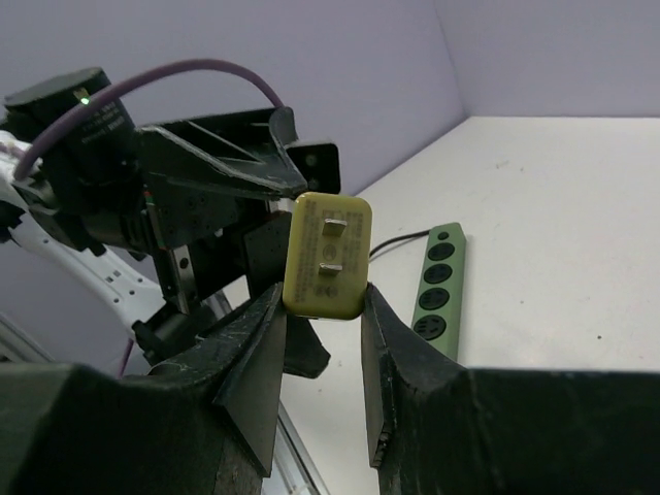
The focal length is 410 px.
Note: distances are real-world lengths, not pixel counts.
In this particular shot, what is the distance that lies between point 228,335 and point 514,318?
1.338ft

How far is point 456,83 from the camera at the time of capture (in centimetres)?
94.4

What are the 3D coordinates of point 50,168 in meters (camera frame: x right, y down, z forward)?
(-0.165, -0.044, 0.230)

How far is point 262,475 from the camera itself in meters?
0.091

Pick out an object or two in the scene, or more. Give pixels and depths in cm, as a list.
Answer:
- strip (441,275): 49.5 cm
- plug (328,255): 12.8 cm

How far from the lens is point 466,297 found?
493 mm

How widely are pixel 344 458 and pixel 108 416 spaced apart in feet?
1.322

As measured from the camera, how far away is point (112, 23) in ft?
2.060

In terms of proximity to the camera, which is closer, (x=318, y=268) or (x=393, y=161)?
(x=318, y=268)

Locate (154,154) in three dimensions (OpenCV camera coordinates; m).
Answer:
(-0.080, -0.040, 0.175)

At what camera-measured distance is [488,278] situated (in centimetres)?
50.1

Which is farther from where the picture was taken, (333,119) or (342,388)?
(333,119)

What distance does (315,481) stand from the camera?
38.7cm

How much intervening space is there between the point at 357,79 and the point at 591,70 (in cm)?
42.0

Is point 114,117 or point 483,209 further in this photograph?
point 483,209

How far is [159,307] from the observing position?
470 mm

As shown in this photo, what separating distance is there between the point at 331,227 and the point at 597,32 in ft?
2.335

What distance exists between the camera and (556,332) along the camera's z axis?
39.8 centimetres
